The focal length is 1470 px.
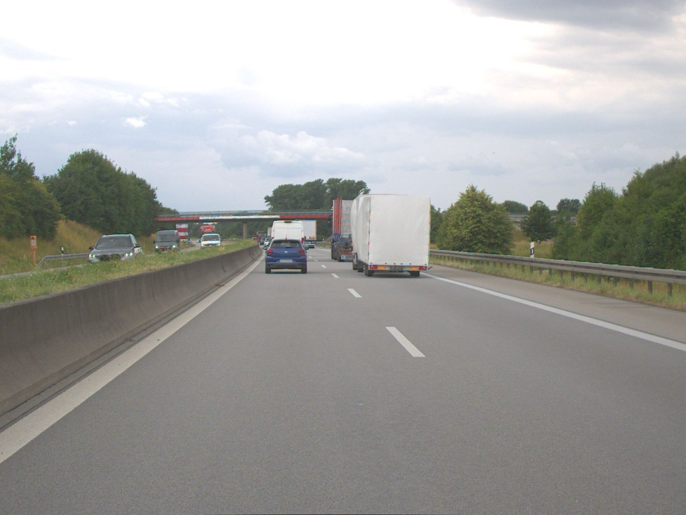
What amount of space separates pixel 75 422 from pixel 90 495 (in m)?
3.28

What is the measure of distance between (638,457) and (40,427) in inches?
181

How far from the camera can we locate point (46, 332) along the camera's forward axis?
14824 millimetres

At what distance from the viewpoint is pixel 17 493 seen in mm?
8628

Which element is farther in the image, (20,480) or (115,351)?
(115,351)

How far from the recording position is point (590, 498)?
27.8ft

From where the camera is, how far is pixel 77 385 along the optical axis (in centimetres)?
1467

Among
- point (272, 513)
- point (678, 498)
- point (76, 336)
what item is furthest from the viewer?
point (76, 336)

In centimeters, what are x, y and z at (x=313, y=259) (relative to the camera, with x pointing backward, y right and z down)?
(-5818, -118, 7)

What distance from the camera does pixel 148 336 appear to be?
70.1ft

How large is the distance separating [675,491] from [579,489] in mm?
564

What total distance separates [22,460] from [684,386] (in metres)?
7.56

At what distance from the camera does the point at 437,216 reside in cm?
5255

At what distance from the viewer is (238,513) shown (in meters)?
7.95

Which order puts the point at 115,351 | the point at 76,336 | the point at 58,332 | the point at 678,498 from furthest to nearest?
the point at 115,351 → the point at 76,336 → the point at 58,332 → the point at 678,498

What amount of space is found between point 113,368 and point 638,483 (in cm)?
852

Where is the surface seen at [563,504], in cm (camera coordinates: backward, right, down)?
(-827, 124, 138)

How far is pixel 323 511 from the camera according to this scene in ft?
26.4

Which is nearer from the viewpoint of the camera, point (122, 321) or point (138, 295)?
point (122, 321)

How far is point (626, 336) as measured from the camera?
22.0 meters

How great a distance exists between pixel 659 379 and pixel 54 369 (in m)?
6.27

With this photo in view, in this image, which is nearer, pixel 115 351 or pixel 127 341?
pixel 115 351

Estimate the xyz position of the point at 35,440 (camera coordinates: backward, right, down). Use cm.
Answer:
(-1075, -226, 133)
